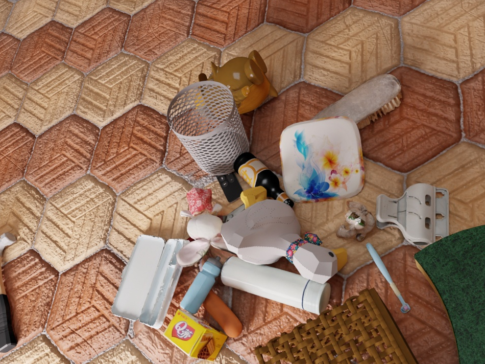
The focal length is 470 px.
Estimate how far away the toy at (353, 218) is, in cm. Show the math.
Opposite edges: (357, 202), (344, 237)
True size ≈ 7.8 cm
Size in pixels = sqrt((357 - 344)^2 + (237 - 202)^2) = 37 px
Depth = focal length * true size / size in pixels = 470 * 7.8 / 37 = 99.1 cm
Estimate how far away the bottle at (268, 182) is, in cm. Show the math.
Opposite edges: (237, 157), (293, 207)
True size ≈ 17.4 cm
Size in pixels = sqrt((293 - 237)^2 + (207 - 157)^2) = 75 px
Depth = focal length * true size / size in pixels = 470 * 17.4 / 75 = 109.0 cm
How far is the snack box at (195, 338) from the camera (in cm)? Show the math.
Opposite edges: (170, 322), (219, 352)
True size ≈ 11.9 cm
Size in pixels = sqrt((219 - 170)^2 + (352 - 322)^2) = 57 px
Depth = focal length * true size / size in pixels = 470 * 11.9 / 57 = 98.1 cm
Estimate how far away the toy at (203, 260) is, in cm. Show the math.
Opposite edges: (196, 263), (224, 285)
True size ≈ 8.1 cm
Size in pixels = sqrt((224 - 196)^2 + (285 - 263)^2) = 36 px
Depth = focal length * true size / size in pixels = 470 * 8.1 / 36 = 105.8 cm
